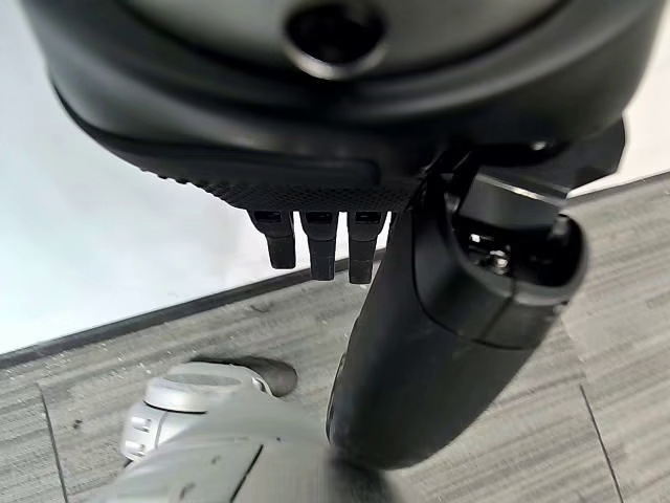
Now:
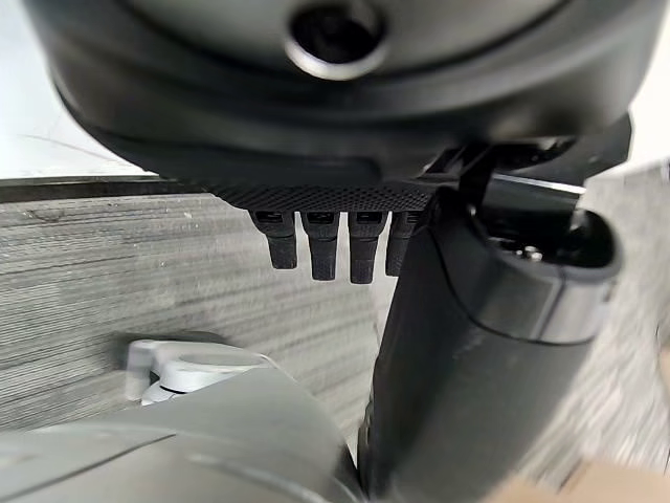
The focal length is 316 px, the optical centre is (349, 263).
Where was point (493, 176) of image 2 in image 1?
on the gripper
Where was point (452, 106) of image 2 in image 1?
on the gripper
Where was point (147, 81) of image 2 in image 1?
on the gripper
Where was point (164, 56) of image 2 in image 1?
on the gripper
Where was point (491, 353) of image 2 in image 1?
on the gripper
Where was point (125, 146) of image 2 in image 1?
on the gripper
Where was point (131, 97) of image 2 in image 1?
on the gripper
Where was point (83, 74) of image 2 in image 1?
on the gripper
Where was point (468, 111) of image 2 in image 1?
on the gripper
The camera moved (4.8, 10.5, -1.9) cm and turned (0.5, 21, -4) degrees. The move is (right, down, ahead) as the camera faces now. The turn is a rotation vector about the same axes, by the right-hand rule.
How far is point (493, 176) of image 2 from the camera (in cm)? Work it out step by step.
In image 1: it moves with the camera, so can't triangulate
Depth by eye: about 5.4 cm
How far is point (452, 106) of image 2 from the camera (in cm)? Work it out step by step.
In image 1: it moves with the camera, so can't triangulate
Depth by eye: about 4.5 cm
